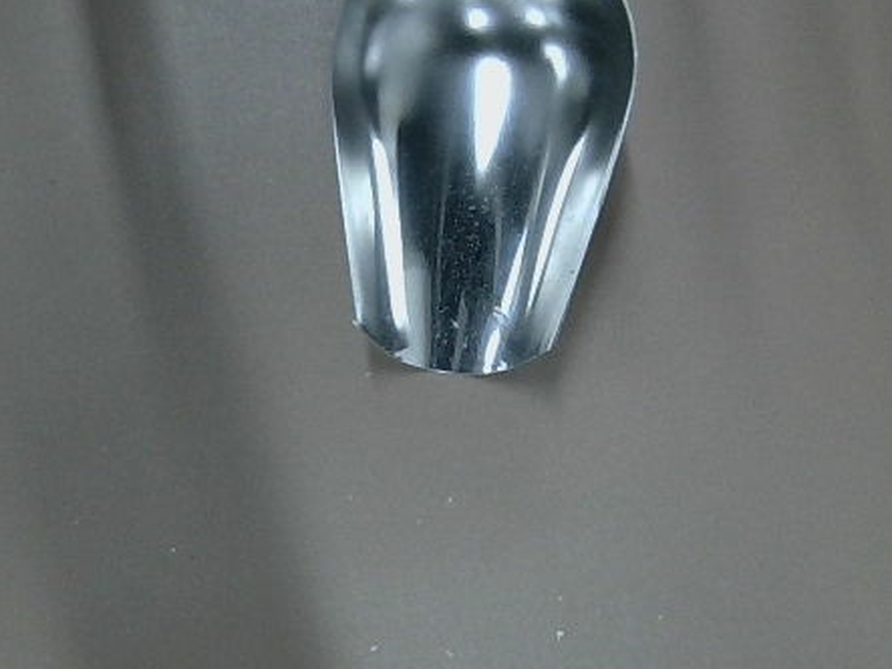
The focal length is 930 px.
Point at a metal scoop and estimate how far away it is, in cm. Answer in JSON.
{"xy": [484, 49], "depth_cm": 31.0}
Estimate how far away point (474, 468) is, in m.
0.340
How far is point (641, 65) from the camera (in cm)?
33.4
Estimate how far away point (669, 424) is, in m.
0.340
